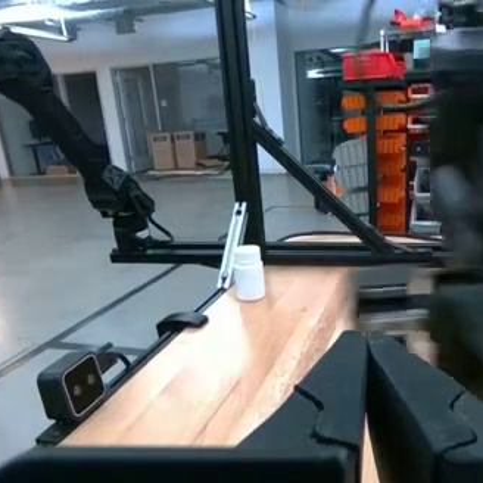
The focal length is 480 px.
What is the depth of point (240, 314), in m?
0.607
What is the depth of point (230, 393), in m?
0.438
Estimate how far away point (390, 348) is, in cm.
9.4
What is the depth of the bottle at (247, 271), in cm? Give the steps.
True size ≈ 7.4 cm
Opposite edges: (245, 246), (251, 300)
Size in pixels = √((251 − 245)² + (300 − 246)²) = 54 px
Depth = focal length × true size ÷ size in pixels = 480 × 7.4 ÷ 54 = 65.8 cm
